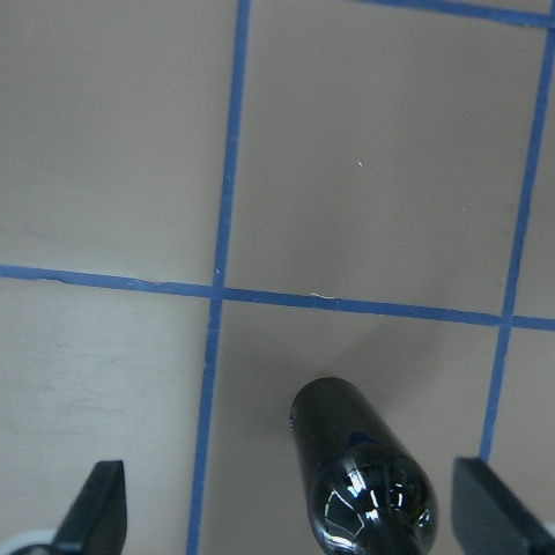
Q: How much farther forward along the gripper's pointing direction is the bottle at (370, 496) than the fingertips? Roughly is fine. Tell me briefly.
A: About 5 in along the axis.
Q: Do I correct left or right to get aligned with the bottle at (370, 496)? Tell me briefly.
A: From what I can see, right.
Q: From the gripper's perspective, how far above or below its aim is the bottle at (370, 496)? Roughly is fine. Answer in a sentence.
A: Moving 3 in down aligns it.
